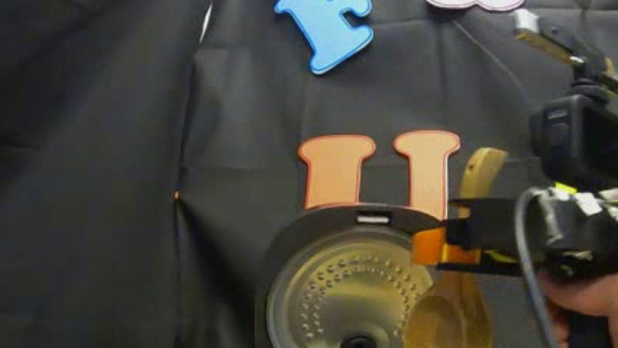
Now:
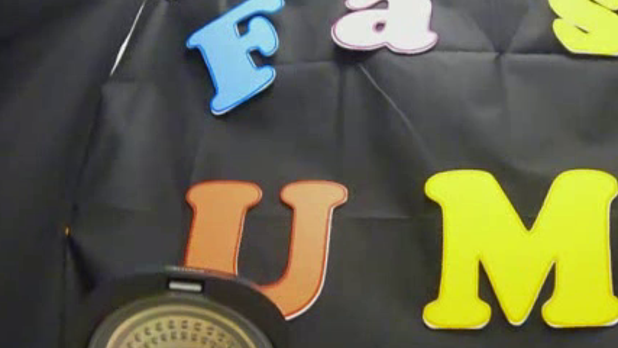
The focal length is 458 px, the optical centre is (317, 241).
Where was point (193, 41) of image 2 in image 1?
[281, 6]
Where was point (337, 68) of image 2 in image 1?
[433, 26]
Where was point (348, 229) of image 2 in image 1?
[464, 174]
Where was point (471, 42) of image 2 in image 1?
[556, 0]
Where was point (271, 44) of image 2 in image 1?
[363, 5]
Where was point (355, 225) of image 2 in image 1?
[470, 170]
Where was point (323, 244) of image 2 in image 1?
[442, 189]
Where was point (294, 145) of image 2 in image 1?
[400, 99]
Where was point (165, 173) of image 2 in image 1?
[273, 131]
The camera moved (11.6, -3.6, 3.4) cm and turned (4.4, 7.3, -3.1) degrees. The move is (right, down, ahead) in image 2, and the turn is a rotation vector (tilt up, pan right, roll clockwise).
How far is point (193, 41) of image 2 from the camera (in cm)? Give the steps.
In image 1: (281, 6)
Lens distortion: too large to triangulate
Depth by eye ≈ 98.7 cm
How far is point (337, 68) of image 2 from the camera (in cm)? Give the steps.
In image 1: (433, 26)
Lens distortion: too large to triangulate
Depth by eye ≈ 87.8 cm
